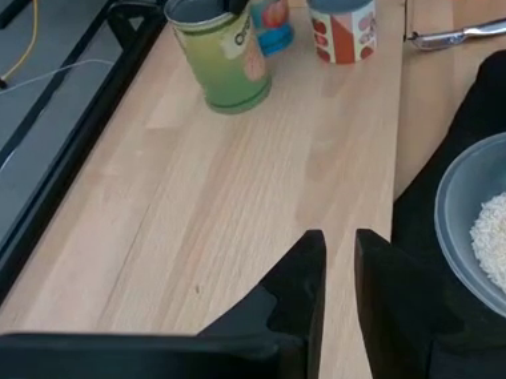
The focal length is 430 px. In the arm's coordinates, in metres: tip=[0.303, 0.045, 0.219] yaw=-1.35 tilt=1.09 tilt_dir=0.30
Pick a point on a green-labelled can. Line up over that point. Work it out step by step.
Green-labelled can: pixel (221, 47)
Spot straight below the gripper: below the image
Gap right in the image ≈ -0.086 m
Gap up in the image ≈ 0.250 m
Image right, in the arm's axes = (cos(yaw), sin(yaw)) = (cos(-1.35), sin(-1.35)) = (0.219, -0.976)
Image up, in the arm's axes = (-sin(yaw), cos(yaw)) = (0.976, 0.219)
Move = gap right × image right + gap up × image up = -0.086 × (0.219, -0.976) + 0.250 × (0.976, 0.219) = (0.225, 0.139) m
New position = tip + move = (0.303, 0.045) + (0.225, 0.139) = (0.528, 0.184) m
Distance to move = √(0.225² + 0.139²) = 0.264 m
Lined up already (within 0.02 m)? 0.264 ≥ 0.02, so no
